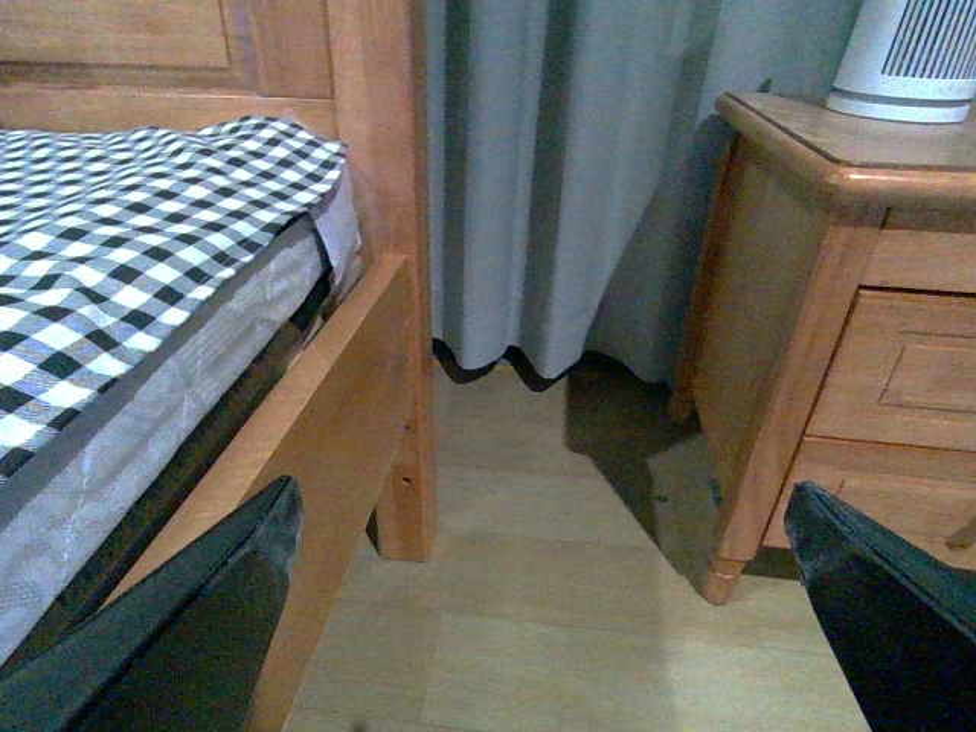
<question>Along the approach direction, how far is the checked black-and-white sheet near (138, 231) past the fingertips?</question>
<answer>21 centimeters</answer>
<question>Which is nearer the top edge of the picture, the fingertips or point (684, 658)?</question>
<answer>The fingertips</answer>
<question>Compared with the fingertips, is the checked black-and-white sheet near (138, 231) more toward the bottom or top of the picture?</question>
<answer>Top</answer>
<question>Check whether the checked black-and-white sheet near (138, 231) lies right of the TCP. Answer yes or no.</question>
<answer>No</answer>
